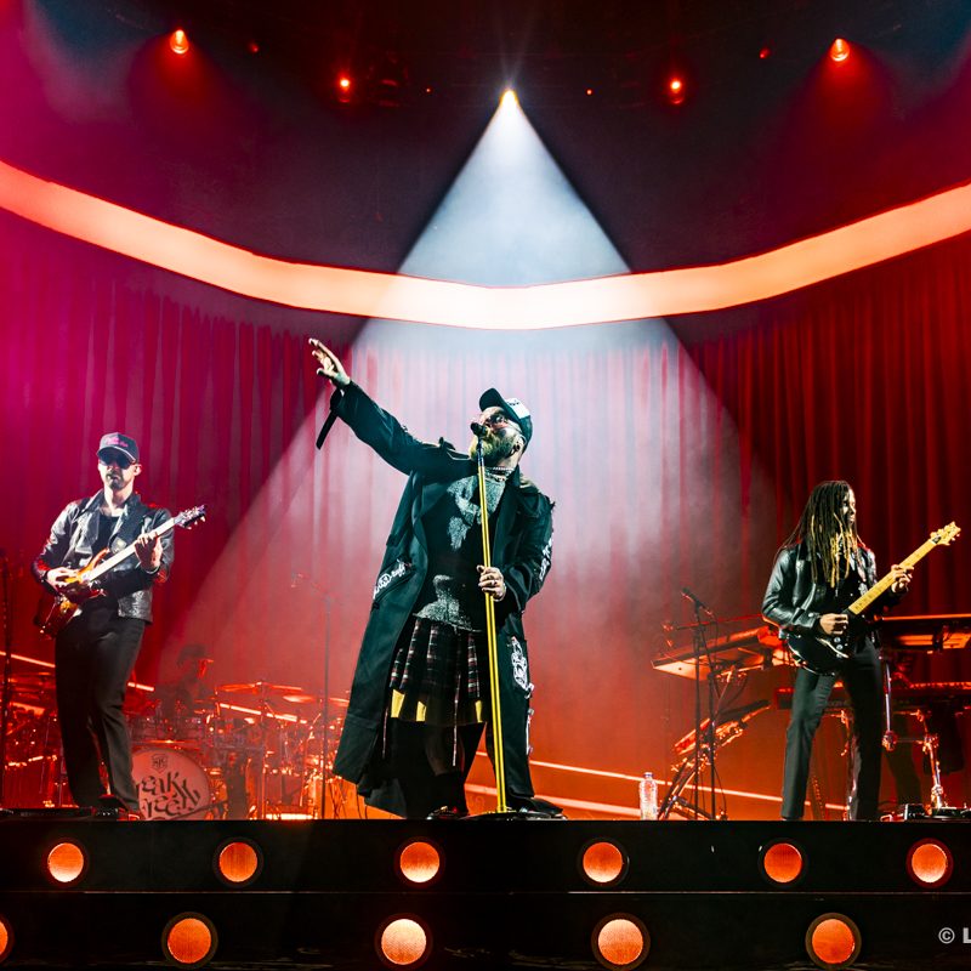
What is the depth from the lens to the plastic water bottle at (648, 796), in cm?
629.7
